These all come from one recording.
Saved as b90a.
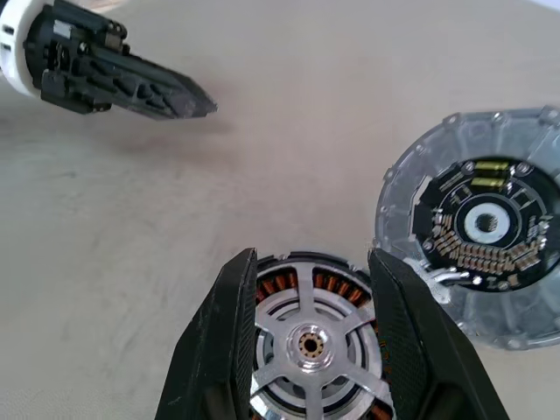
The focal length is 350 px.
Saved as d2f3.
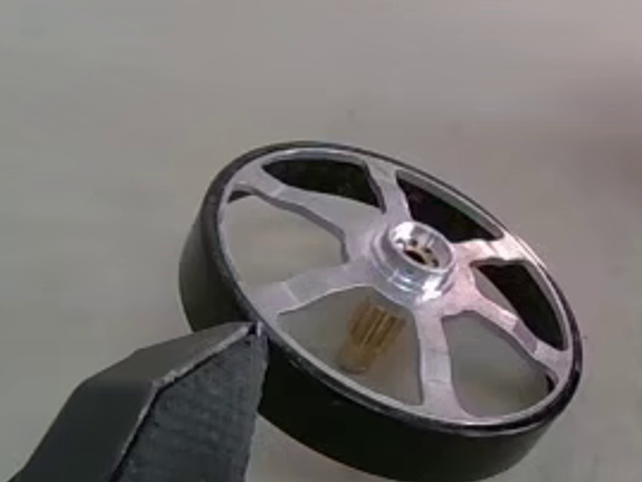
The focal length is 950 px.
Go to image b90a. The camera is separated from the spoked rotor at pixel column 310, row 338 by 0.14m.
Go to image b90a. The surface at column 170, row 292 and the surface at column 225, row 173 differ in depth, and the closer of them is the surface at column 170, row 292.
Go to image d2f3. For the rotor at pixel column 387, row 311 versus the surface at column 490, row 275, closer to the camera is the rotor at pixel column 387, row 311.
